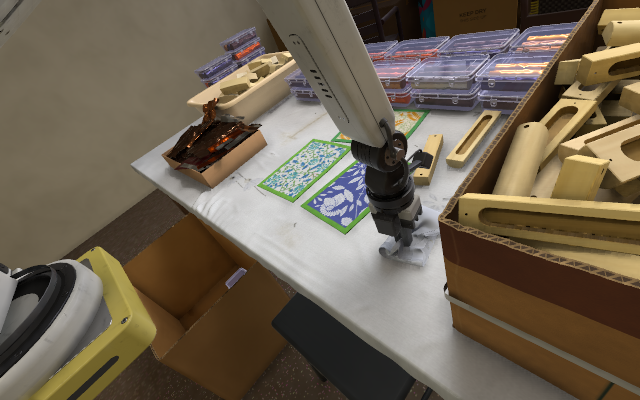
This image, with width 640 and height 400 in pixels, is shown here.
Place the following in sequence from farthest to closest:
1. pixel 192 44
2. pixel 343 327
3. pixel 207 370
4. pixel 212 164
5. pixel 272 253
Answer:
1. pixel 192 44
2. pixel 207 370
3. pixel 212 164
4. pixel 343 327
5. pixel 272 253

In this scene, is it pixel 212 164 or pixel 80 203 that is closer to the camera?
pixel 212 164

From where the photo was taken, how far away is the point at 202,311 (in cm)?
156.6

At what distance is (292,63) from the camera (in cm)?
121.9

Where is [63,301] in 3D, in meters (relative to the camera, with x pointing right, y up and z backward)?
(-0.197, -0.078, -0.228)

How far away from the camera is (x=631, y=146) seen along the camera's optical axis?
25.4 centimetres

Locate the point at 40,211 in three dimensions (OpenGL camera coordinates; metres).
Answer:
(-2.252, -0.093, -2.402)

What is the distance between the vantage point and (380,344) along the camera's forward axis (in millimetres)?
417

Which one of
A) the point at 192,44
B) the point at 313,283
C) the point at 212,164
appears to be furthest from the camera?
the point at 192,44

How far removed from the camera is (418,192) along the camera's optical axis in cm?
60.0

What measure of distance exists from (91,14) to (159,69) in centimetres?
56.6

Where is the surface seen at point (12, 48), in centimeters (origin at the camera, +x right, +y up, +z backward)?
(-214.4, 105.6, -207.8)

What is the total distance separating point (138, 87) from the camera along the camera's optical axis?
263.8 cm

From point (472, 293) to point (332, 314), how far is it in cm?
25.5

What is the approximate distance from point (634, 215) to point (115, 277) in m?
0.406

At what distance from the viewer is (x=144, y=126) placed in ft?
9.013

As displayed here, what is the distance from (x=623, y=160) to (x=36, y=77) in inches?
124.53

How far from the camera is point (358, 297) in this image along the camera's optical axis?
475 mm

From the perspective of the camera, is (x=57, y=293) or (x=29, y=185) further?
(x=29, y=185)

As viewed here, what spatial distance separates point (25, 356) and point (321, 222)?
482mm

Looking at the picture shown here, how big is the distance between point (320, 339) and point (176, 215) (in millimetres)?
2045

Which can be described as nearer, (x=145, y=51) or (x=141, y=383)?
(x=141, y=383)

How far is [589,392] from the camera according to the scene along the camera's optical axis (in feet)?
0.929
